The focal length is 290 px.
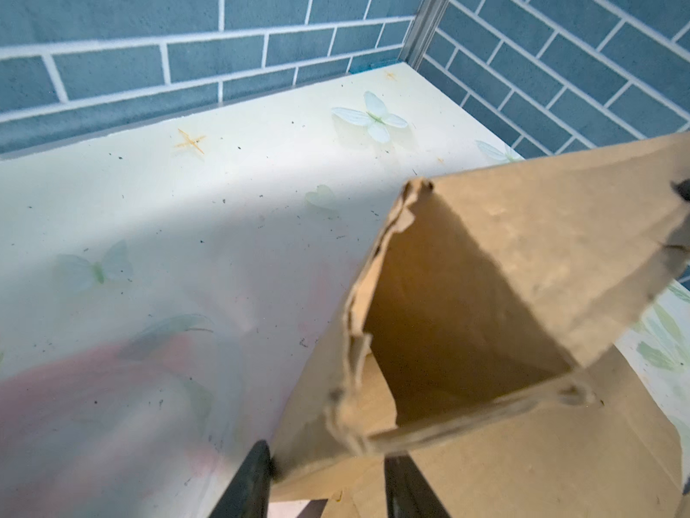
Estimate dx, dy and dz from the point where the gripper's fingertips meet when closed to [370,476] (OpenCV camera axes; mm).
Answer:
(22, 60, 72)

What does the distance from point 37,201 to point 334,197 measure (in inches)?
9.48

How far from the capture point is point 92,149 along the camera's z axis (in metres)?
0.237

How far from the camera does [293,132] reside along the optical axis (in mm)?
346

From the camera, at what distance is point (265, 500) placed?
2.89 inches

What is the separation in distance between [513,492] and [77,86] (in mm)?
452

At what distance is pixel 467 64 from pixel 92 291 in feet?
2.204

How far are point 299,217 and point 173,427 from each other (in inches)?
7.32

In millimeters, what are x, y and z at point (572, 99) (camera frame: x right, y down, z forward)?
(365, -237, 522)

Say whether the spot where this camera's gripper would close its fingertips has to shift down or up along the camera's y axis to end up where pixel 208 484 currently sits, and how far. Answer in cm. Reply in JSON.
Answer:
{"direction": "down", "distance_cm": 5.8}

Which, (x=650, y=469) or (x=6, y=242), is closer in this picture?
(x=6, y=242)

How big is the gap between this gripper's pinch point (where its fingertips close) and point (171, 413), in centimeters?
12.1

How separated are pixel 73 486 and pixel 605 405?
404mm

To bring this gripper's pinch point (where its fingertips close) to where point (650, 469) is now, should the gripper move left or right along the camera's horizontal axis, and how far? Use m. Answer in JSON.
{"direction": "right", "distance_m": 0.269}

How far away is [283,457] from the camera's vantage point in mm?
71

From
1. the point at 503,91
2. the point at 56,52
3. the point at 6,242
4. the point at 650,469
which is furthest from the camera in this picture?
the point at 503,91

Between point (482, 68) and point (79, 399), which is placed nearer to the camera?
point (79, 399)

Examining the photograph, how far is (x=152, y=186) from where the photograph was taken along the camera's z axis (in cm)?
23.9

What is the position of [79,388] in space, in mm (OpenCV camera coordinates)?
(-152, 68, 149)

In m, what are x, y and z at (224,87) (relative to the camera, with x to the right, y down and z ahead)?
(-0.149, -0.192, 0.357)

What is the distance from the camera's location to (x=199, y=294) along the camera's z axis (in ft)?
0.667

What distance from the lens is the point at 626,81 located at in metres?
0.478

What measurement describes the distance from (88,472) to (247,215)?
0.192 m

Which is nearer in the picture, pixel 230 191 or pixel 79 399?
pixel 79 399

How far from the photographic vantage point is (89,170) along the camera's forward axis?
0.226m

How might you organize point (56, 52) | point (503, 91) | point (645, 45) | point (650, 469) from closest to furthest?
point (56, 52) → point (650, 469) → point (645, 45) → point (503, 91)

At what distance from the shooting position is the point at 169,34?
27.5 cm
